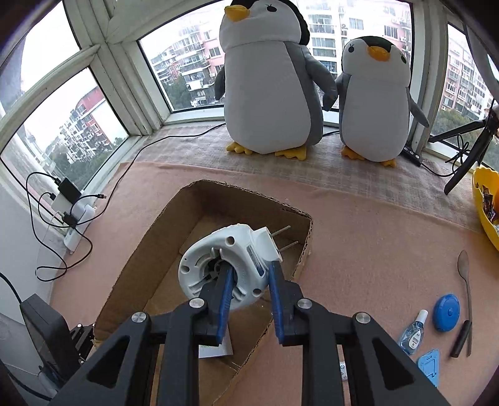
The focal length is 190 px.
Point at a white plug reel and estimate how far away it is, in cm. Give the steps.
Pixel: (243, 260)
Endpoints: (212, 232), (246, 306)
Apparent size = √((246 - 212)² + (306 - 232)²) = 81 px
Real size ≈ 5.0 cm
Distance = focal length · real size / apparent size = 190 · 5.0 / 81 = 11.7 cm
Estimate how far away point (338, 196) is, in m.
0.256
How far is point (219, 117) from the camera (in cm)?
44.2
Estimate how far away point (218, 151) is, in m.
0.376
